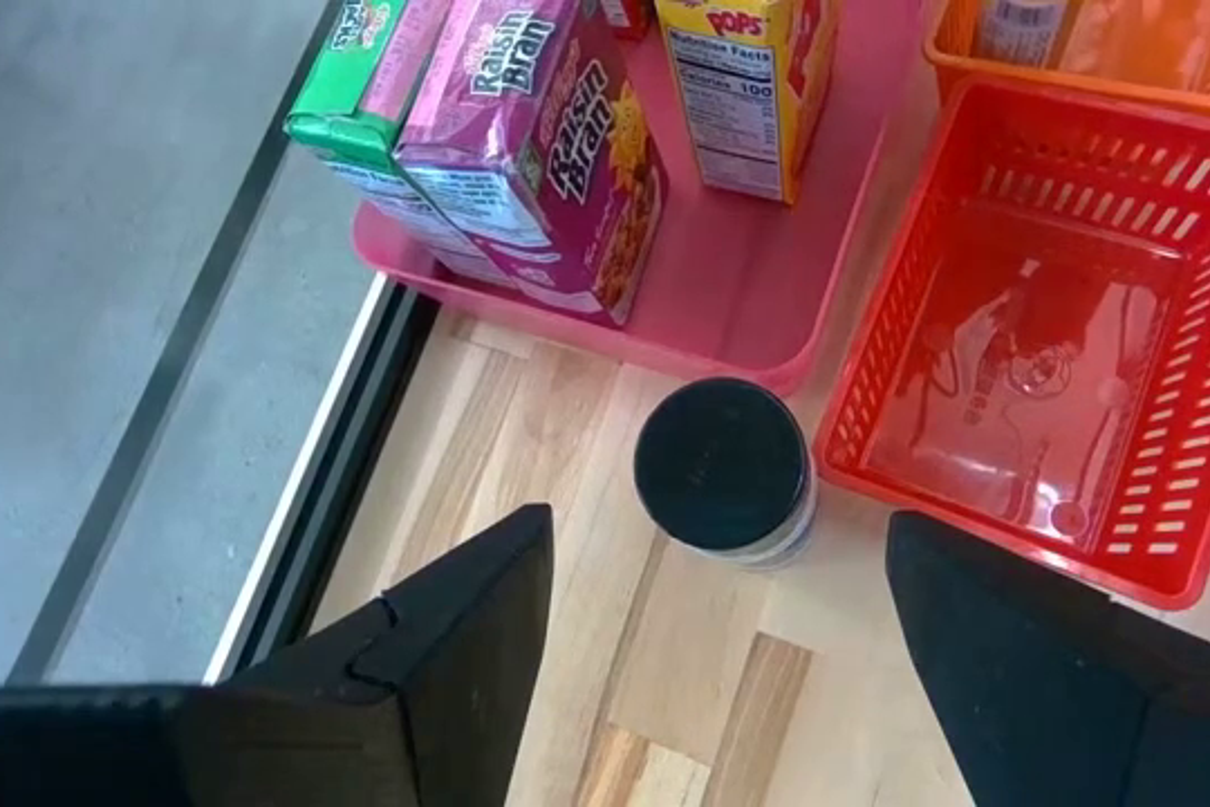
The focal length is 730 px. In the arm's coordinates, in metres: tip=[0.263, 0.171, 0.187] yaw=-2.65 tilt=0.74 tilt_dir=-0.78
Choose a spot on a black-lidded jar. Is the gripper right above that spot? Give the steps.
Black-lidded jar: pixel (722, 469)
Where the gripper would land: (809, 618)
Offset right in the picture ≈ -0.011 m
Offset up in the picture ≈ 0.028 m
Picture right, in the arm's axes = (cos(yaw), sin(yaw)) = (cos(-2.65), sin(-2.65)) = (-0.882, -0.472)
Picture up, in the arm's axes = (-sin(yaw), cos(yaw)) = (0.472, -0.882)
Move = offset right × picture right + offset up × picture up = -0.011 × (-0.882, -0.472) + 0.028 × (0.472, -0.882) = (0.023, -0.020) m
New position = tip + move = (0.263, 0.171) + (0.023, -0.020) = (0.286, 0.151) m
Distance to move = √(0.023² + (-0.020)²) = 0.030 m
Lined up (within 0.02 m)? 0.030 ≥ 0.02, so no
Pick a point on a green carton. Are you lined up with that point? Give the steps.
Green carton: pixel (359, 101)
Where the gripper would land: (809, 618)
Offset right in the picture ≈ -0.113 m
Offset up in the picture ≈ 0.143 m
Picture right, in the arm's axes = (cos(yaw), sin(yaw)) = (cos(-2.65), sin(-2.65)) = (-0.882, -0.472)
Picture up, in the arm's axes = (-sin(yaw), cos(yaw)) = (0.472, -0.882)
Move = offset right × picture right + offset up × picture up = -0.113 × (-0.882, -0.472) + 0.143 × (0.472, -0.882) = (0.167, -0.073) m
New position = tip + move = (0.263, 0.171) + (0.167, -0.073) = (0.430, 0.098) m
Distance to move = √(0.167² + (-0.073)²) = 0.182 m
Lined up (within 0.02 m)? 0.182 ≥ 0.02, so no
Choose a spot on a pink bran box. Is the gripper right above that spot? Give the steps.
Pink bran box: pixel (543, 146)
Where the gripper would land: (809, 618)
Offset right in the picture ≈ -0.060 m
Offset up in the picture ≈ 0.129 m
Picture right, in the arm's axes = (cos(yaw), sin(yaw)) = (cos(-2.65), sin(-2.65)) = (-0.882, -0.472)
Picture up, in the arm's axes = (-sin(yaw), cos(yaw)) = (0.472, -0.882)
Move = offset right × picture right + offset up × picture up = -0.060 × (-0.882, -0.472) + 0.129 × (0.472, -0.882) = (0.114, -0.085) m
New position = tip + move = (0.263, 0.171) + (0.114, -0.085) = (0.377, 0.086) m
Distance to move = √(0.114² + (-0.085)²) = 0.142 m
Lined up (within 0.02 m)? 0.142 ≥ 0.02, so no
